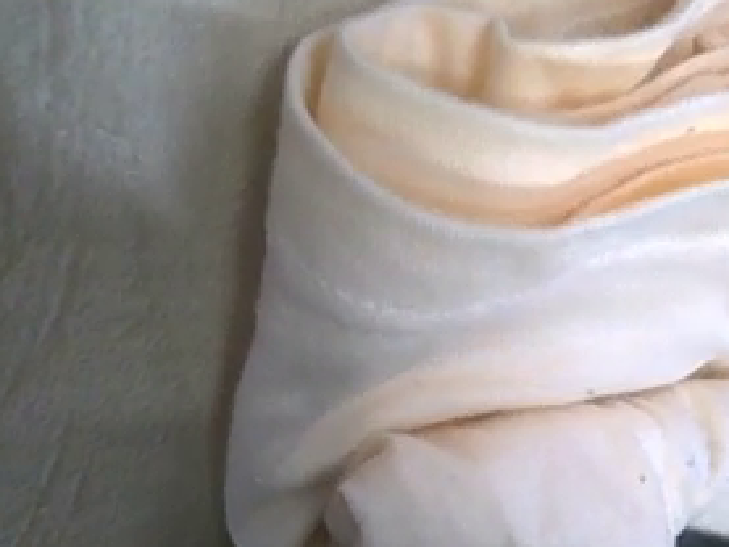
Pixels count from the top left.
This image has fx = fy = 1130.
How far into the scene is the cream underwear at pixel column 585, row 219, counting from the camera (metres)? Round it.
It's roughly 0.13 m from the lens.

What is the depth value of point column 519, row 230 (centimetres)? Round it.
Somewhere near 13 cm.

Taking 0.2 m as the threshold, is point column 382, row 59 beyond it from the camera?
no

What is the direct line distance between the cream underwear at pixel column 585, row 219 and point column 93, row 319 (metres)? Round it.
roughly 0.06 m

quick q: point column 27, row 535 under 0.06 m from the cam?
no

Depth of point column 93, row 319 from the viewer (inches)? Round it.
Maybe 5 in.

